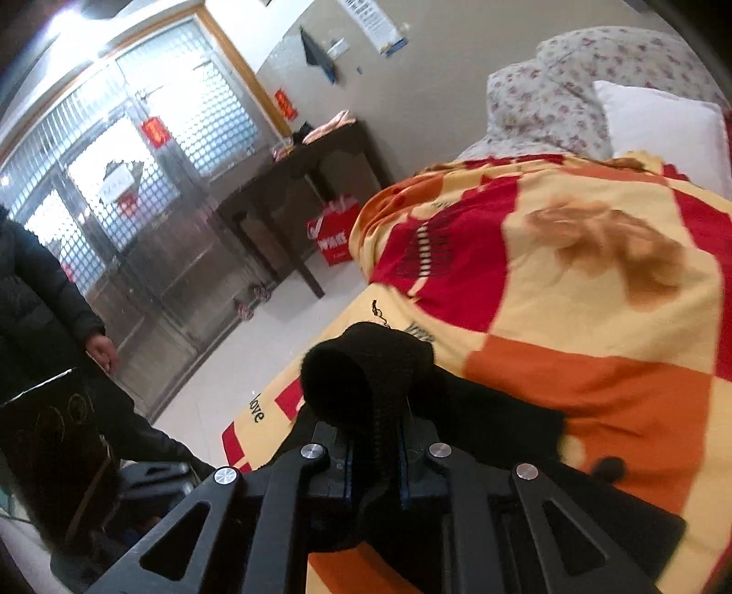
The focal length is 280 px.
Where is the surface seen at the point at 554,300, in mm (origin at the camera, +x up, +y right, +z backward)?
(22, 179, -227)

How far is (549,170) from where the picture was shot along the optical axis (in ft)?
0.98

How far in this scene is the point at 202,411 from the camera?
1470 millimetres

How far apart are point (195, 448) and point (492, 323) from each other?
1625 mm

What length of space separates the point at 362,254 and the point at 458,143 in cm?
99.8

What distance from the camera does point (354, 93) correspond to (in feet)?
4.04

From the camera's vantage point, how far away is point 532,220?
0.25m

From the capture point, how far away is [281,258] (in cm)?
217.6

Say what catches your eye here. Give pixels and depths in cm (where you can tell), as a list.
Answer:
- pants (366,374)
- dark wooden table (297,173): 131.8 cm
- blanket (595,297): 19.4 cm

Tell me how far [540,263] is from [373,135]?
161.8 centimetres

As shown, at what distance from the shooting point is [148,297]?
163.9 cm

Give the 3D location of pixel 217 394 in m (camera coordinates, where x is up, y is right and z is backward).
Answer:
(-0.431, -0.916, -1.506)

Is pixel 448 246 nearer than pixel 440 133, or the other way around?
pixel 448 246

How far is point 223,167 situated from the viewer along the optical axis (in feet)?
5.62

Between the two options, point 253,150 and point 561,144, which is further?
point 253,150

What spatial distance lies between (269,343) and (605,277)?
161.9 centimetres

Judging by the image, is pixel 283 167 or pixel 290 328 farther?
pixel 290 328

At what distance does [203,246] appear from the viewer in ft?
6.04
